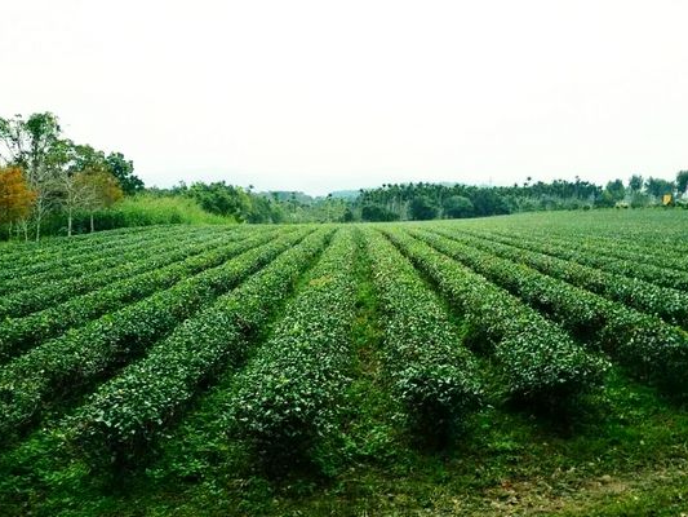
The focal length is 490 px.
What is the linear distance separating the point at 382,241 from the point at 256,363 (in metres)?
29.9

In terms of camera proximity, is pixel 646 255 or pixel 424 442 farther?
pixel 646 255

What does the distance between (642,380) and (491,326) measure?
147 inches

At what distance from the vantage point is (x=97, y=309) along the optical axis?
16.3 m

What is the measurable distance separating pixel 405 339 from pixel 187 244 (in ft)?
94.2

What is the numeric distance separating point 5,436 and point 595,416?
10946 millimetres

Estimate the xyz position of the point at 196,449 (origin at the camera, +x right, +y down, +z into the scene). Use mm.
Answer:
(-2664, 3489, 9164)

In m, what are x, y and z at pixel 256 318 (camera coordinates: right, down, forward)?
(-2.58, 1.80, 14.82)

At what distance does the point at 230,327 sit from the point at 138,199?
71.0 meters

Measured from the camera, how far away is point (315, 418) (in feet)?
26.3

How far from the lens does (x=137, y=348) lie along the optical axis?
1314cm

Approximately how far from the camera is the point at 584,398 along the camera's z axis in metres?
9.90

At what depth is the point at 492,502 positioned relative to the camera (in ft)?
24.6

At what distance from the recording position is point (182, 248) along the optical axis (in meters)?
33.7

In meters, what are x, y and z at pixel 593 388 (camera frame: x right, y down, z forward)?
(5.18, 2.70, 9.68)

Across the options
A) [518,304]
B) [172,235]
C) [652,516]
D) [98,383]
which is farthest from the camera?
[172,235]

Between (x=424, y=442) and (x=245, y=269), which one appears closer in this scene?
(x=424, y=442)

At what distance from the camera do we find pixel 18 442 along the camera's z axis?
931cm

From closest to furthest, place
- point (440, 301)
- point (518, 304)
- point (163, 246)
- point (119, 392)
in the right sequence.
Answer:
point (119, 392) < point (518, 304) < point (440, 301) < point (163, 246)

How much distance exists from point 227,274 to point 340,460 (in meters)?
13.7

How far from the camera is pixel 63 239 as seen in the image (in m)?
48.0

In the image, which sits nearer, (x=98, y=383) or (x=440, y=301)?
(x=98, y=383)

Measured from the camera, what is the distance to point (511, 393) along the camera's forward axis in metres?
10.1
